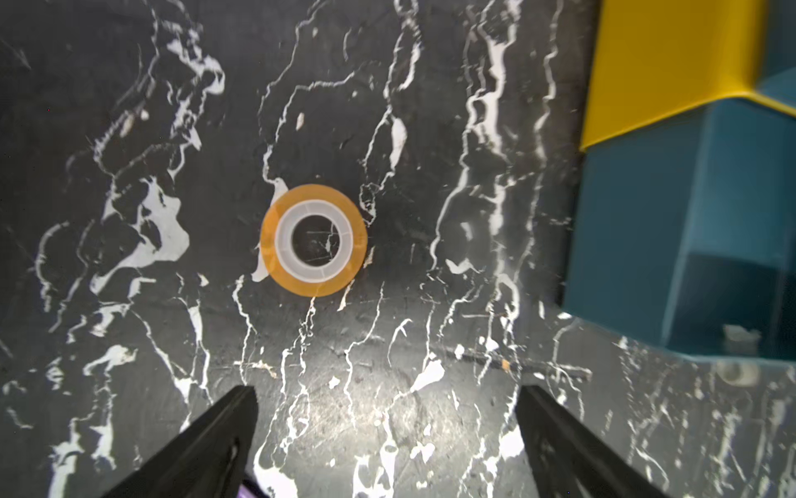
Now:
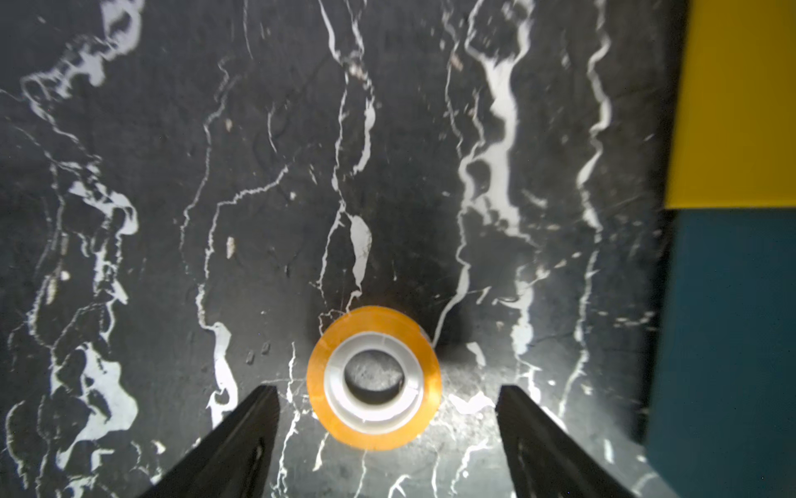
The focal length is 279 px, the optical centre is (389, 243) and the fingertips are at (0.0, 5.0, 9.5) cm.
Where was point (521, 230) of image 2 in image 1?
[501, 151]
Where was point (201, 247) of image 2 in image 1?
[276, 117]
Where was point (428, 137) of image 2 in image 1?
[450, 77]
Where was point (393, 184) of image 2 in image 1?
[425, 103]
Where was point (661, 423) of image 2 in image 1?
[573, 292]
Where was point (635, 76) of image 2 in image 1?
[568, 74]
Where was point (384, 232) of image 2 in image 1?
[415, 134]
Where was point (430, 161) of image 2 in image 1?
[450, 93]
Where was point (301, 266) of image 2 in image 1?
[353, 146]
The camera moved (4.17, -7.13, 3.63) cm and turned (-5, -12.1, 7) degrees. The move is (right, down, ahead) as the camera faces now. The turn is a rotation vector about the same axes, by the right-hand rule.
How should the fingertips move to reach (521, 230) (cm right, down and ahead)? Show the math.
Match in image 1: (501, 151)
Lens distortion: small
Corrected for the turn = (501, 151) rotated by (5, 12.1, -7) degrees = (567, 91)
Parallax in y = 91 - 230 = -139 px
Pixels from centre = 91 - 243 = -152 px
Depth = (focal length · move down - pixels from centre · move ahead) / parallax = (279 · (-7.13) - (-152) · 3.63) / (-139) = (-1989.27 - (-551.76)) / (-139) = -1437.51 / (-139) = 10.3 cm
Right of the camera = (x - centre x) · depth / focal length = (521 - 389) · 10.3 / 279 = 4.9 cm
Down from the camera = (y - centre y) · depth / focal length = (230 - 243) · 10.3 / 279 = -0.5 cm
Offset = (right, down, depth) - fingertips = (4.9, -0.5, 10.3) - (0.0, 5.0, 9.5) = (4.9, -5.5, 0.8) cm
Between the fingers? no
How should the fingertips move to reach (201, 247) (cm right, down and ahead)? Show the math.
Match in image 1: (276, 117)
Lens distortion: small, but non-square pixels can throw off triangulation
Depth ≈ 11.5 cm
Right of the camera = (x - centre x) · depth / focal length = (201 - 389) · 11.5 / 279 = -7.7 cm
Down from the camera = (y - centre y) · depth / focal length = (247 - 243) · 11.5 / 279 = 0.2 cm
Offset = (right, down, depth) - fingertips = (-7.7, 0.2, 11.5) - (0.0, 5.0, 9.5) = (-7.7, -4.8, 2.0) cm
Between the fingers? no
